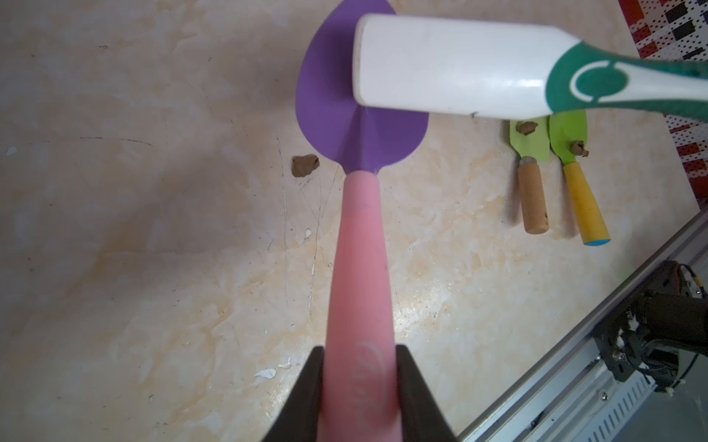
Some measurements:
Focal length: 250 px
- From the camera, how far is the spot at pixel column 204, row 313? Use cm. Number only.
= 20.8
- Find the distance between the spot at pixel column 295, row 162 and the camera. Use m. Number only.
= 0.238
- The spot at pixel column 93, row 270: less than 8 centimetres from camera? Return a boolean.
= False
